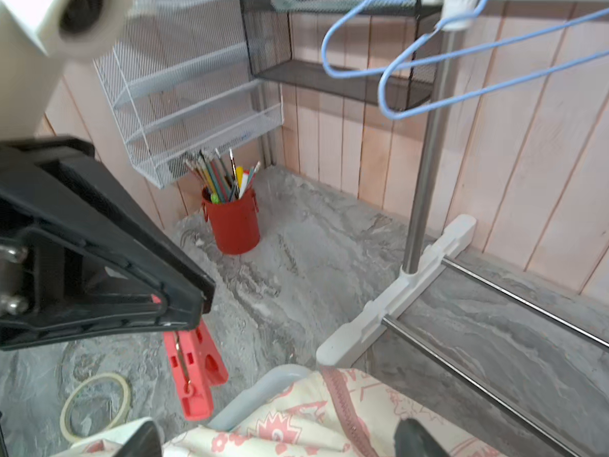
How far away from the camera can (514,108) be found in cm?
53.2

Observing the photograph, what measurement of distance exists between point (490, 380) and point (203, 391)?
441 mm

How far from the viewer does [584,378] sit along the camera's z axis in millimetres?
445

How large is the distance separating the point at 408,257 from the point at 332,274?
0.501 feet

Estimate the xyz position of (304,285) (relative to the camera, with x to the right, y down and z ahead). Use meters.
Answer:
(-0.003, 0.095, 0.602)

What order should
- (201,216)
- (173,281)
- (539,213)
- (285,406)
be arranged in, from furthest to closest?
(201,216) → (539,213) → (285,406) → (173,281)

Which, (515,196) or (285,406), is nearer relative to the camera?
(285,406)

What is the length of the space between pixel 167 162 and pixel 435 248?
497 mm

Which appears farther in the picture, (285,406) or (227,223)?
(227,223)

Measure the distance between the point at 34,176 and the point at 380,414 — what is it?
27.1 centimetres

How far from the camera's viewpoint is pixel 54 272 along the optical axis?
123 millimetres

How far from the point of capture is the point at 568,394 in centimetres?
43.2

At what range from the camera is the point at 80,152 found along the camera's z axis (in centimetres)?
13.7

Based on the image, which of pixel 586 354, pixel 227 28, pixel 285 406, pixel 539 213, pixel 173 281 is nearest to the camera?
pixel 173 281

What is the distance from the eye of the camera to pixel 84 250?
0.116 metres

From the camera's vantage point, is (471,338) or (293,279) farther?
(293,279)

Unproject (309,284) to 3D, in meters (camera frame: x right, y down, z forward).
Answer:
(0.006, 0.093, 0.603)

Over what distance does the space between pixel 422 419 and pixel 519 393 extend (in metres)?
0.246

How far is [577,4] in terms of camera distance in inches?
17.37

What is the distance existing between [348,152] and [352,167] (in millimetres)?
33

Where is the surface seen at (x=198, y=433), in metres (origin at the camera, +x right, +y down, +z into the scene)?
(-0.078, 0.140, 0.238)

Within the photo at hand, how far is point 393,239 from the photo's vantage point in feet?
2.208

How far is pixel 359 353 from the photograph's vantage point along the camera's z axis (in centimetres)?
47.8
